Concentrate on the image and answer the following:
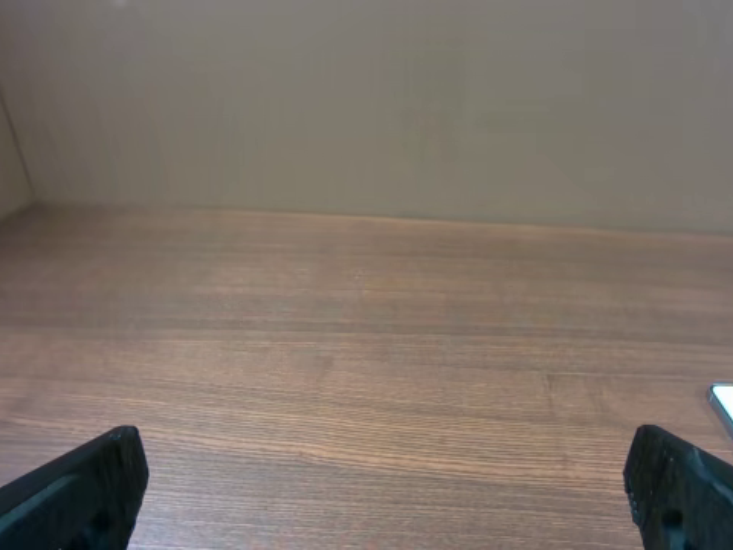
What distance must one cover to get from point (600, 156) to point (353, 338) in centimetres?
38.0

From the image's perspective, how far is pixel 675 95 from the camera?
1.726 ft

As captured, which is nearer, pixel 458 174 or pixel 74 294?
pixel 74 294

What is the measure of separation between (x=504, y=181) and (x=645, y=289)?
0.212 meters

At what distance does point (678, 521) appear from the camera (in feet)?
0.256

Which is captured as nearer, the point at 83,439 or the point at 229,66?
the point at 83,439

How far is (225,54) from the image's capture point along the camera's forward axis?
58.0 centimetres

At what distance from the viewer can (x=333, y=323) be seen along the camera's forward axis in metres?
0.440

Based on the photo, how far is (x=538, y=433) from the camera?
12.72 inches

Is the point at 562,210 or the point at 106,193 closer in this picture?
the point at 562,210

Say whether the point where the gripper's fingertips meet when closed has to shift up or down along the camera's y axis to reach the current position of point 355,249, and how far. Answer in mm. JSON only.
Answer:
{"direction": "up", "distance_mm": 62}

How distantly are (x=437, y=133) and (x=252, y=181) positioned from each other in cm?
24.7

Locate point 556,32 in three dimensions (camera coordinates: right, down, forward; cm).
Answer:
(20.3, -25.8, 51.5)

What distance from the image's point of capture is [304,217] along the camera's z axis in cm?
64.6

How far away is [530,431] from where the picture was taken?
0.325m

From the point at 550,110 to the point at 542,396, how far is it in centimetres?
35.3

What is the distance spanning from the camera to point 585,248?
1.817 feet

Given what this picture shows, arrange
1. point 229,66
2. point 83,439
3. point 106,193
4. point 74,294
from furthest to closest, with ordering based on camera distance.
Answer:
point 106,193, point 229,66, point 74,294, point 83,439

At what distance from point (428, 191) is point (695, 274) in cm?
31.4

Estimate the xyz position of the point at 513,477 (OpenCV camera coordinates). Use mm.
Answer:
(90, 123, 294)

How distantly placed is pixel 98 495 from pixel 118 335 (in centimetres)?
39.0

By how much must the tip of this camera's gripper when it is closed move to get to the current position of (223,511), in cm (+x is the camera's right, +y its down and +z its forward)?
(-8.4, 9.9, 18.6)

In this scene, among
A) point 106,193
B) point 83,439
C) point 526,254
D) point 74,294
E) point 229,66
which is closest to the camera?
point 83,439

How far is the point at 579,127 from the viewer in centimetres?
55.9

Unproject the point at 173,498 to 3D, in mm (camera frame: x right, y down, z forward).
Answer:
(-111, 129, 289)

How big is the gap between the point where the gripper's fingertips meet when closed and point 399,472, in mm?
224

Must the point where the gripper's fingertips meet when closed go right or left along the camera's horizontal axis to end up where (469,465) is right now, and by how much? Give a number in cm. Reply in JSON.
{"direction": "right", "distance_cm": 6.1}
